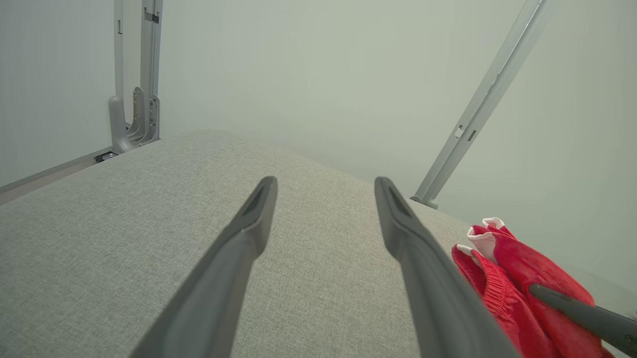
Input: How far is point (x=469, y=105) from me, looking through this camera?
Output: 683 millimeters.
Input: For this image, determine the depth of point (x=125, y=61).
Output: 727 millimeters.
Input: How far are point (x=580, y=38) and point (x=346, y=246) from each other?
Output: 811 millimeters.
